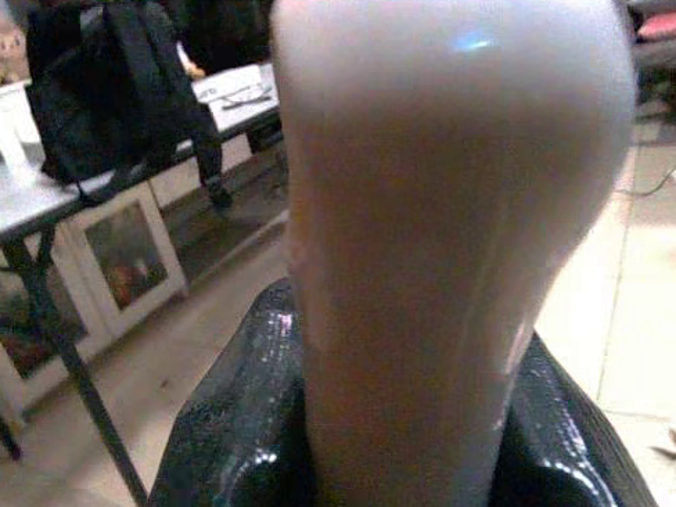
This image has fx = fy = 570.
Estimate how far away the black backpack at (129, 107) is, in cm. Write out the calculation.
Actual span: about 25.2 cm
Opposite edges: (36, 122), (195, 97)
Span in pixels = sqrt((195 - 36)^2 + (122 - 97)^2) = 161 px
Depth = focal length * actual span / span in pixels = 570 * 25.2 / 161 = 89.2 cm
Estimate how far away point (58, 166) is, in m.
0.90
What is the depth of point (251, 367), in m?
0.06
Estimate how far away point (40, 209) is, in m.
0.82
